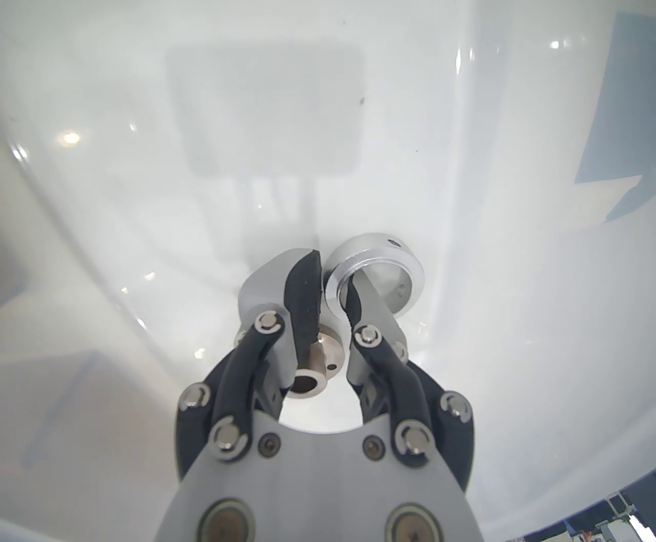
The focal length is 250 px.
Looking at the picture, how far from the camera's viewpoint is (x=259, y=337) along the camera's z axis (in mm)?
83

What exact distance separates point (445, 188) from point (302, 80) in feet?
0.227

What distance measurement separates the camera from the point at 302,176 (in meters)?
0.096

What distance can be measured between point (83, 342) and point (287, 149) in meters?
0.163

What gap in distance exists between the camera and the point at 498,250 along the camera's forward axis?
0.121 m

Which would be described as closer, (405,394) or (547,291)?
(405,394)

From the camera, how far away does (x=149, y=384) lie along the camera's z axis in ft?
0.532

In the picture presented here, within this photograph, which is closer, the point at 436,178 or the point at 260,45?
the point at 260,45

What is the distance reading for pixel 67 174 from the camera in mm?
89

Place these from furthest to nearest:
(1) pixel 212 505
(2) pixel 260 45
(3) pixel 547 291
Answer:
(3) pixel 547 291, (2) pixel 260 45, (1) pixel 212 505

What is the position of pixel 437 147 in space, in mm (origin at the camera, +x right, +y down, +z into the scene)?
(46, -49, 93)

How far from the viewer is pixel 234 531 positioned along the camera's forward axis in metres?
0.046

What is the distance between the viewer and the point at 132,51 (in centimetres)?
7.1

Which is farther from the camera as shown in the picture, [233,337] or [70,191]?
[233,337]

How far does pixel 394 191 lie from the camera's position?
102mm

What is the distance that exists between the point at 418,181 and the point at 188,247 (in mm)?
104

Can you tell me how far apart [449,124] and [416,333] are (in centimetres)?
11.3

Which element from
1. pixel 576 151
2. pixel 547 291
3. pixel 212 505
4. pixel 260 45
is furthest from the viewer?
pixel 547 291

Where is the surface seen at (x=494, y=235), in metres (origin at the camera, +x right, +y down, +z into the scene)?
(0.084, -0.019, 0.116)

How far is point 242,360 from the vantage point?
0.253 feet

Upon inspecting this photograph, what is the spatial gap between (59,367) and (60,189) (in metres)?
0.112

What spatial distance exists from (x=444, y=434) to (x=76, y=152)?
0.505 ft

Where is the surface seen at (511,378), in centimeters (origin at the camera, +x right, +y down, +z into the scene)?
(15.8, 8.5, 19.4)
